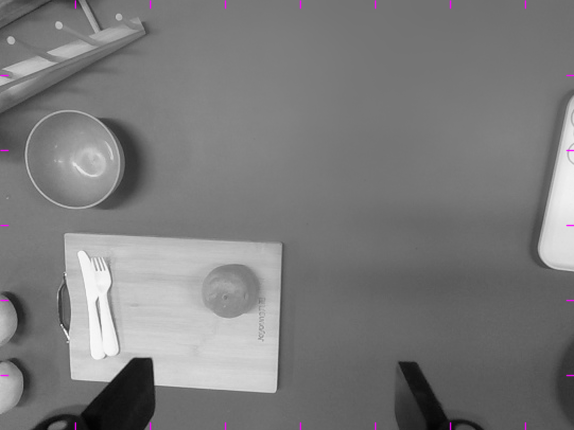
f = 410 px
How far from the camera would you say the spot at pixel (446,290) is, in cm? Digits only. 61.5
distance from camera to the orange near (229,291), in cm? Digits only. 56.7
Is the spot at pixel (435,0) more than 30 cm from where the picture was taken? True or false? True
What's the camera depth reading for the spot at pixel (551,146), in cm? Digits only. 58.2
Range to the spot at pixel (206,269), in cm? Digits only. 62.3
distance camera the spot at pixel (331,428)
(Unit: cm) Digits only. 65.0
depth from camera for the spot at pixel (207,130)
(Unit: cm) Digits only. 61.1
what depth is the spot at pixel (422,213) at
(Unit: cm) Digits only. 60.5
